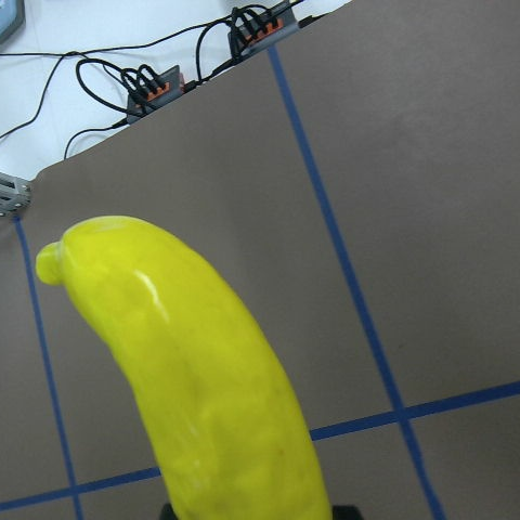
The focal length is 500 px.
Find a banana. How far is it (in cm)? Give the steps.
Pixel: (220, 411)
Edge pixels: (139, 409), (263, 336)
Apparent size = sqrt((263 - 139)**2 + (409 - 336)**2) = 144 px
True size ~ 3.9 cm
Depth = focal length * true size / apparent size = 500 * 3.9 / 144 = 13.5 cm
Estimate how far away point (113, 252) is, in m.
0.140
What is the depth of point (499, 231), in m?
0.428
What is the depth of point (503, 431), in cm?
41.0
